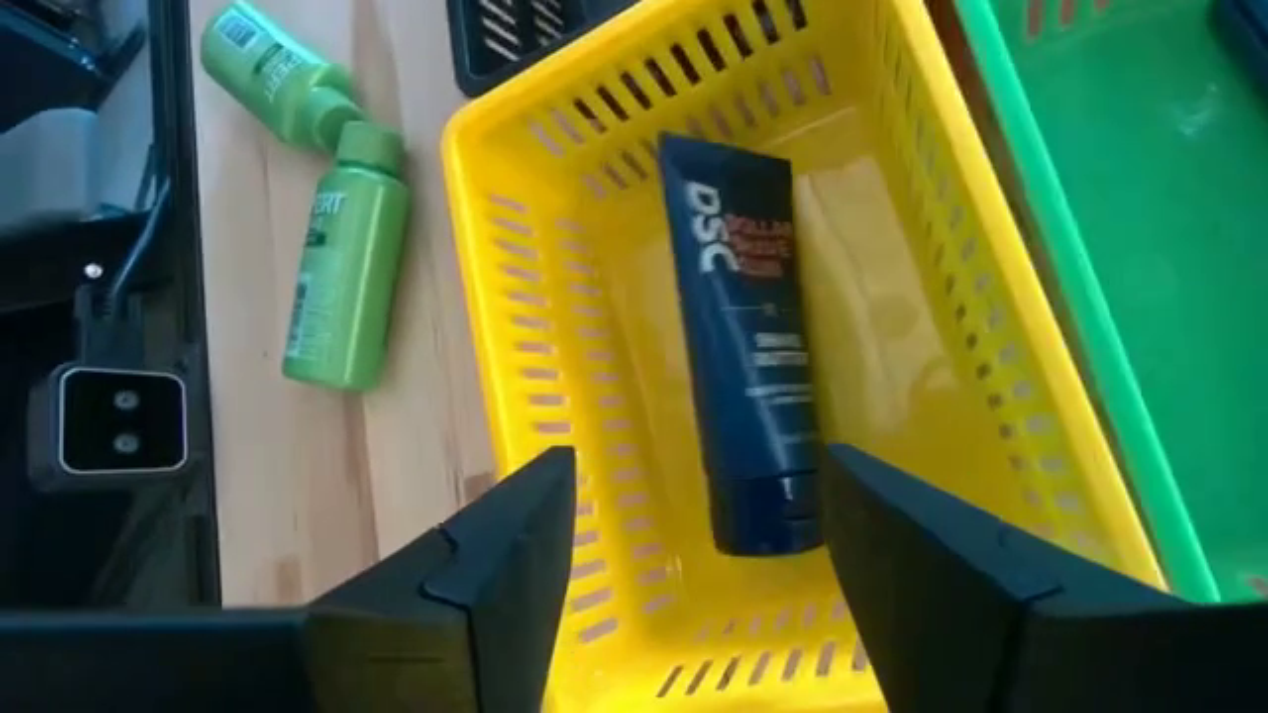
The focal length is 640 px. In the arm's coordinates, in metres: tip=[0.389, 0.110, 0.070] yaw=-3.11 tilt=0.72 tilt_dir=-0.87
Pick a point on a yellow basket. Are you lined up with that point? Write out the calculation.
Yellow basket: at (520, 147)
Going straight down, the gripper lands at: (785, 468)
Offset right in the image ≈ -0.061 m
Offset up in the image ≈ 0.085 m
Image right, in the arm's axes = (cos(yaw), sin(yaw)) = (cos(-3.11), sin(-3.11)) = (-1.000, -0.032)
Image up, in the arm's axes = (-sin(yaw), cos(yaw)) = (0.032, -1.000)
Move = offset right * image right + offset up * image up = -0.061 * (-1.000, -0.032) + 0.085 * (0.032, -1.000) = (0.064, -0.083) m
Target = tip + move = (0.389, 0.110) + (0.064, -0.083) = (0.453, 0.027) m
Length of the move = sqrt(0.064^2 + (-0.083)^2) = 0.105 m
Lined up (within 0.02 m)? 0.105 >= 0.02, so no
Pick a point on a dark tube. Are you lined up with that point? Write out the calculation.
Dark tube: at (753, 367)
Going straight down, the gripper lands at: (785, 468)
Offset right in the image ≈ -0.005 m
Offset up in the image ≈ 0.024 m
Image right, in the arm's axes = (cos(yaw), sin(yaw)) = (cos(-3.11), sin(-3.11)) = (-1.000, -0.032)
Image up, in the arm's axes = (-sin(yaw), cos(yaw)) = (0.032, -1.000)
Move = offset right * image right + offset up * image up = -0.005 * (-1.000, -0.032) + 0.024 * (0.032, -1.000) = (0.006, -0.024) m
Target = tip + move = (0.389, 0.110) + (0.006, -0.024) = (0.395, 0.086) m
Length of the move = sqrt(0.006^2 + (-0.024)^2) = 0.025 m
Lined up (within 0.02 m)? 0.025 >= 0.02, so no
